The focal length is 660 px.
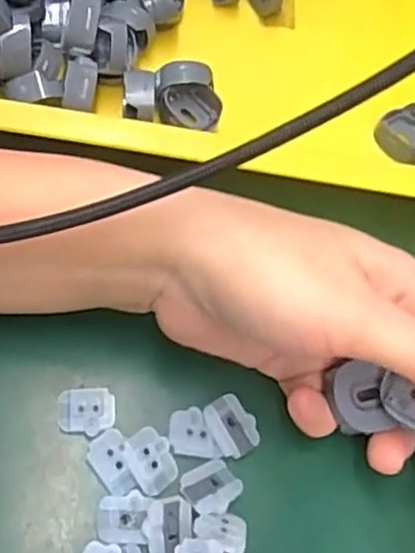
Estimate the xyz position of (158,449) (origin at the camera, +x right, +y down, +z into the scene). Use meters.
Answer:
(-0.019, 0.063, 0.247)

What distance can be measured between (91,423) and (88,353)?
4.0 centimetres

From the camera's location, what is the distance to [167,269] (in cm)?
21.5

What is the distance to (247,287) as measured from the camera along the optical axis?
0.204m

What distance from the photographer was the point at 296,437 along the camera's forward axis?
0.265 meters

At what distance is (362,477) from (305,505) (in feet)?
0.080

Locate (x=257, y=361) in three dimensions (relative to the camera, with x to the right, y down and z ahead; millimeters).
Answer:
(18, 32, 258)

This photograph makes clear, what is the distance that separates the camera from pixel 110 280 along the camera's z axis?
223 mm

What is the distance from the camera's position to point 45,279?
22.3 cm

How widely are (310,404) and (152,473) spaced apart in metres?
0.062

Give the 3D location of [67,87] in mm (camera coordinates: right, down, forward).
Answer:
(-62, -83, 282)

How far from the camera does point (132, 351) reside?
279 mm

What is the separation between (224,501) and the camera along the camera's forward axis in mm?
241

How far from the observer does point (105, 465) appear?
244 mm

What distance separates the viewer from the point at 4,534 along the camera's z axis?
0.971 ft
